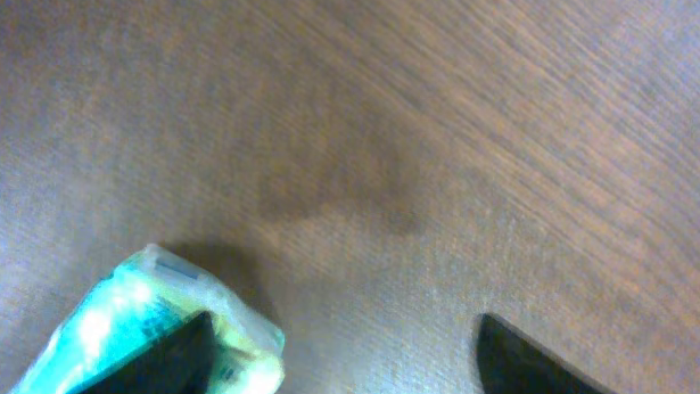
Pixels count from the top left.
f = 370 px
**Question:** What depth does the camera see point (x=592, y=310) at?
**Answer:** Roughly 5.5 inches.

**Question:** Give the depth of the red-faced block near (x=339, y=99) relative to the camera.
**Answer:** There isn't a red-faced block in this view.

